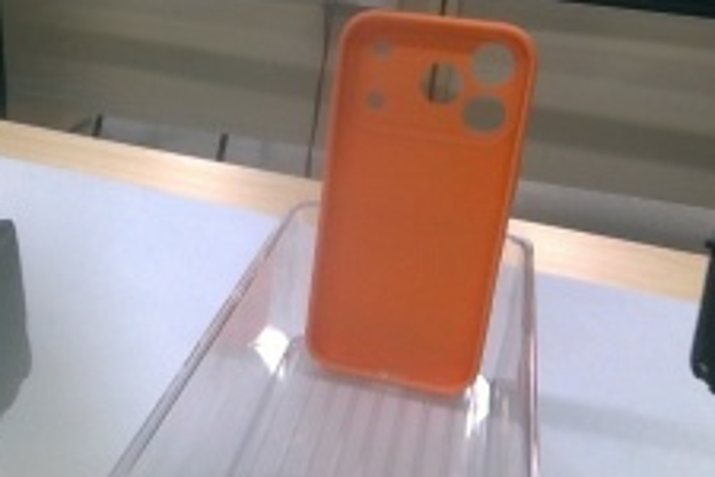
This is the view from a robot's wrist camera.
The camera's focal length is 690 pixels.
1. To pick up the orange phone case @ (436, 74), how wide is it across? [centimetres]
7.5 cm.
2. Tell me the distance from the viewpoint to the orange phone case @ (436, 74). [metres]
0.271 m.
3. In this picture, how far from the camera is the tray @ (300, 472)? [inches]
10.1 in.
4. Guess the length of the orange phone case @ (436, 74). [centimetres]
15.3 cm.
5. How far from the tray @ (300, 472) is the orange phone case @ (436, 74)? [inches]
6.3 in.
